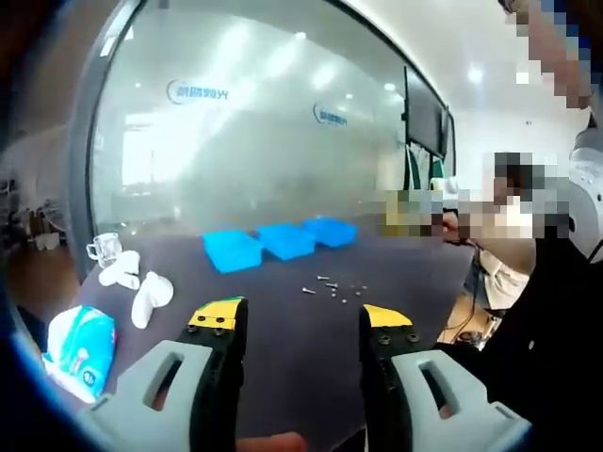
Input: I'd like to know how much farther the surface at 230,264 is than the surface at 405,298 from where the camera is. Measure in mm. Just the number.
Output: 85
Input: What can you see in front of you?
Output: I see a dark table with blue bins, small metal screws and other items on it, a large glass panel behind it, and two gripper arms in the foreground.
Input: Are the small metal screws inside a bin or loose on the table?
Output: Loose on the table
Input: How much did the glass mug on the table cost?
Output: I can't tell the mug's price from the photo.
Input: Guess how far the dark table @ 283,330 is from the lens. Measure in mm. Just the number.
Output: 255
